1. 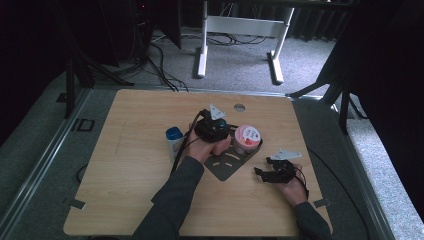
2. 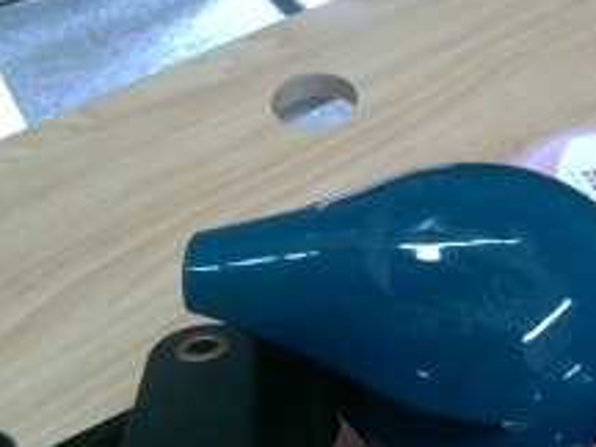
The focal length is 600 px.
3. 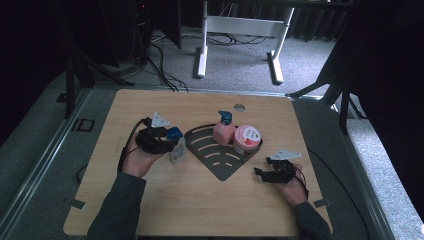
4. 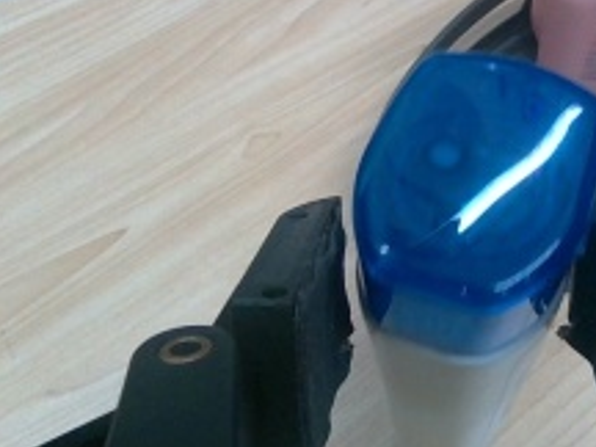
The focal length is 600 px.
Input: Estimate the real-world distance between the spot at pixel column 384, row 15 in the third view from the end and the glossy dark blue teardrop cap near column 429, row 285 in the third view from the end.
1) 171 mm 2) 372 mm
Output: 2
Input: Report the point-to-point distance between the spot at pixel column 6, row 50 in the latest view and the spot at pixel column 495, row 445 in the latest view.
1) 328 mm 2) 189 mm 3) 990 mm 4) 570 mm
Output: 1
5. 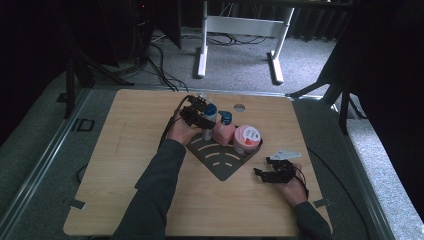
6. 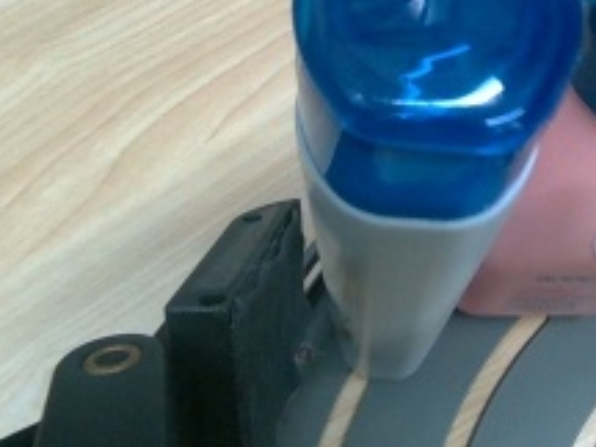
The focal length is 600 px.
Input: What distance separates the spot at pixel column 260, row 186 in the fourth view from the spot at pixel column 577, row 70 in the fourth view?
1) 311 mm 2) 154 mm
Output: 2
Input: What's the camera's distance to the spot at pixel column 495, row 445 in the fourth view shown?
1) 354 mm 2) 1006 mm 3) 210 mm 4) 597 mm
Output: 3
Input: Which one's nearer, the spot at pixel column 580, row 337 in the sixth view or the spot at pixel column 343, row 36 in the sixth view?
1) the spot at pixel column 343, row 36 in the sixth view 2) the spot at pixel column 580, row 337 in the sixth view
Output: 1
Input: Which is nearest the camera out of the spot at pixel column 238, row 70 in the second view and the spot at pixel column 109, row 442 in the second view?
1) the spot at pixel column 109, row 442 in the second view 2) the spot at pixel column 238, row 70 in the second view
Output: 1
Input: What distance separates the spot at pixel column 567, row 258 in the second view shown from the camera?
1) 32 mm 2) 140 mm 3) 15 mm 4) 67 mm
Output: 4
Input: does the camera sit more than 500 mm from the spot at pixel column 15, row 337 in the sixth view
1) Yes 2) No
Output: 2
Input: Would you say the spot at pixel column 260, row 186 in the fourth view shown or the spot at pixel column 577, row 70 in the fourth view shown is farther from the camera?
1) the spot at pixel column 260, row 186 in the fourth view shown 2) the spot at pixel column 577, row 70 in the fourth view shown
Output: 1
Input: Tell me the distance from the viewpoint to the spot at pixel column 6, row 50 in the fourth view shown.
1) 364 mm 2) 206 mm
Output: 1
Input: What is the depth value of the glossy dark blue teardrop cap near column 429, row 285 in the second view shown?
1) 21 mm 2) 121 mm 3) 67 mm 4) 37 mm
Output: 3
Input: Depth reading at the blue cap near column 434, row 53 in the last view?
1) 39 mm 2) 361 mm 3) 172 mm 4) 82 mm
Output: 4
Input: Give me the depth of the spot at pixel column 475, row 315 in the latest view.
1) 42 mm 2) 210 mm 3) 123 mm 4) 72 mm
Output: 2
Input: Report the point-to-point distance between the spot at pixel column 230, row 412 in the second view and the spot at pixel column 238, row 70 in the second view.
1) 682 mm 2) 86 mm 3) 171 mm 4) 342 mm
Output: 4
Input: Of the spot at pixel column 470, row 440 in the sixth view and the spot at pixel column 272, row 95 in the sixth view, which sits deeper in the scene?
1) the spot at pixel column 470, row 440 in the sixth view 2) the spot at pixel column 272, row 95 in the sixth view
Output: 2
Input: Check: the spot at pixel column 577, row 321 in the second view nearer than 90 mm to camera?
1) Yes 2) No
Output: 1
